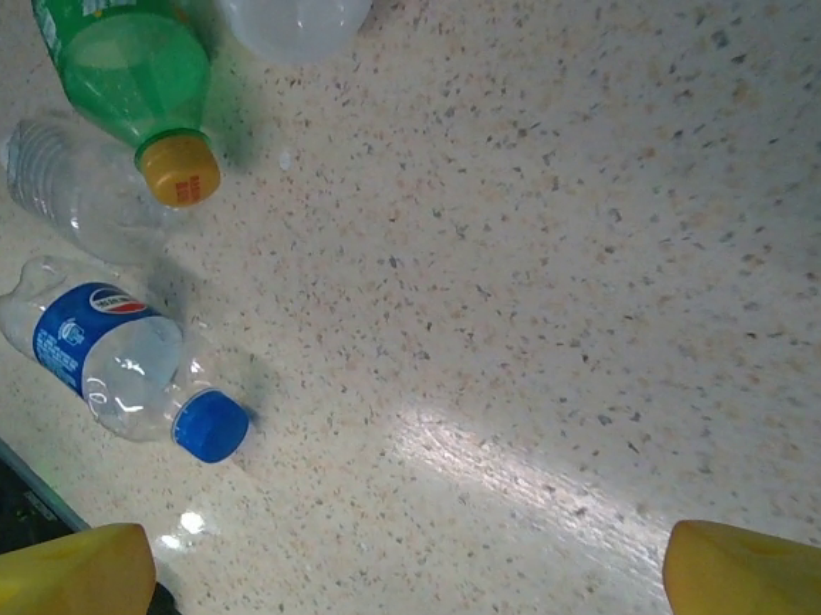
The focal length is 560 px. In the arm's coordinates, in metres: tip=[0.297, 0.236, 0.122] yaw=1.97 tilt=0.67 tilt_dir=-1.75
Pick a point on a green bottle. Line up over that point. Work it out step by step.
Green bottle: pixel (132, 67)
Where the gripper would land: (587, 418)
Offset right in the picture ≈ -0.170 m
Offset up in the picture ≈ 0.134 m
Picture right, in the arm's axes = (cos(yaw), sin(yaw)) = (cos(1.97), sin(1.97)) = (-0.389, 0.921)
Picture up, in the arm's axes = (-sin(yaw), cos(yaw)) = (-0.921, -0.389)
Move = offset right × picture right + offset up × picture up = -0.170 × (-0.389, 0.921) + 0.134 × (-0.921, -0.389) = (-0.057, -0.209) m
Goal = tip + move = (0.297, 0.236) + (-0.057, -0.209) = (0.240, 0.027) m
Length of the move = √((-0.057)² + (-0.209)²) = 0.217 m
Lined up already (within 0.02 m)? 0.217 ≥ 0.02, so no
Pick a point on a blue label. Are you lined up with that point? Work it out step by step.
Blue label: pixel (85, 313)
Where the gripper would land: (587, 418)
Offset right in the picture ≈ -0.228 m
Offset up in the picture ≈ 0.033 m
Picture right, in the arm's axes = (cos(yaw), sin(yaw)) = (cos(1.97), sin(1.97)) = (-0.389, 0.921)
Picture up, in the arm's axes = (-sin(yaw), cos(yaw)) = (-0.921, -0.389)
Move = offset right × picture right + offset up × picture up = -0.228 × (-0.389, 0.921) + 0.033 × (-0.921, -0.389) = (0.058, -0.223) m
Goal = tip + move = (0.297, 0.236) + (0.058, -0.223) = (0.355, 0.013) m
Length of the move = √(0.058² + (-0.223)²) = 0.230 m
Lined up (within 0.02 m)? 0.230 ≥ 0.02, so no
